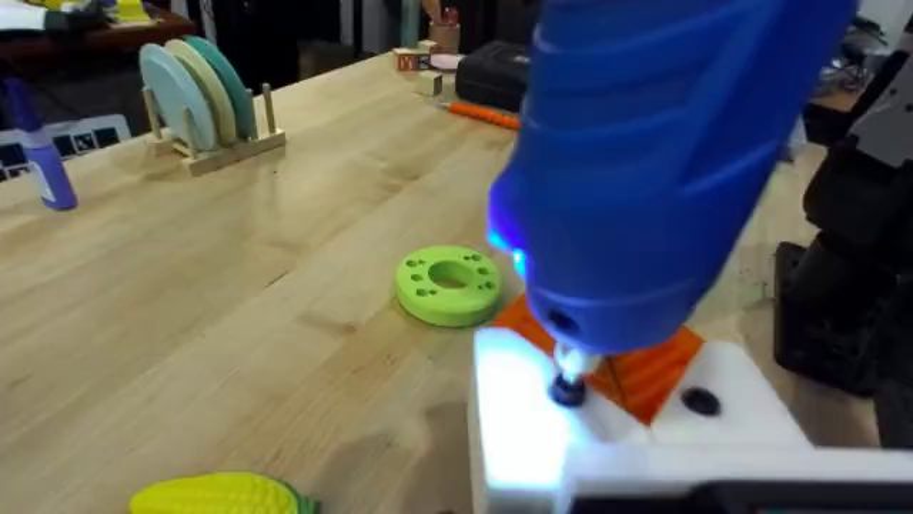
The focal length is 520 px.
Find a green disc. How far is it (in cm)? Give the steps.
Location: (448, 277)
Endpoints: (395, 286), (501, 286)
Size in pixels = 501 − 395 = 106 px
Actual size ≈ 8.6 cm
Depth = focal length × actual size ÷ size in pixels = 520 × 8.6 ÷ 106 = 42.2 cm
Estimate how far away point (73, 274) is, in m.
0.415
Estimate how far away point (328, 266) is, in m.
0.454
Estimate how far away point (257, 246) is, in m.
0.467
